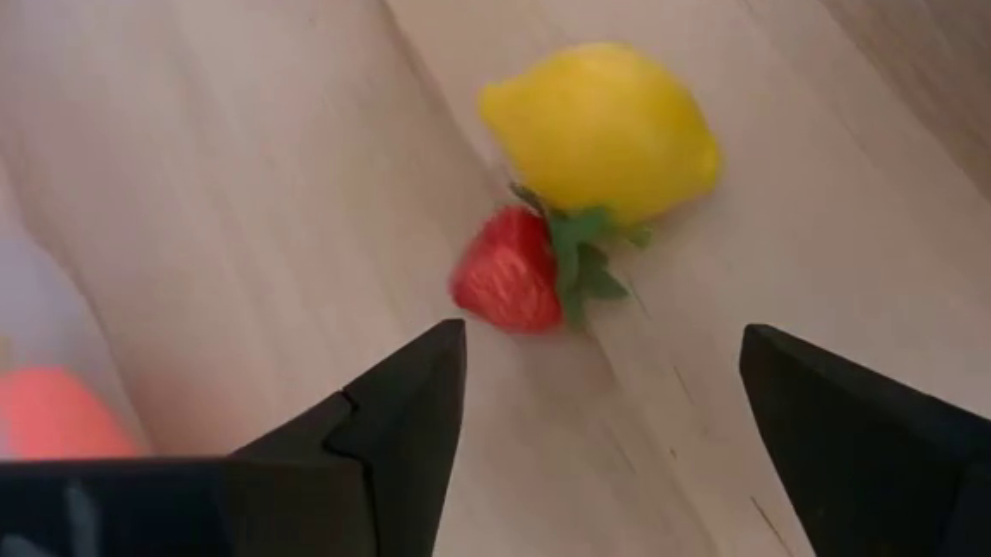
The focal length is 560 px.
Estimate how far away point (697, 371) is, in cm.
14.6
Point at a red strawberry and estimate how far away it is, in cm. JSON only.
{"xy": [505, 273], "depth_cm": 13.0}
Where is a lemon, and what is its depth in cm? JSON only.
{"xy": [597, 123], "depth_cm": 12.1}
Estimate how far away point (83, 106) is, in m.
0.186
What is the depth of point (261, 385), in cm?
15.8
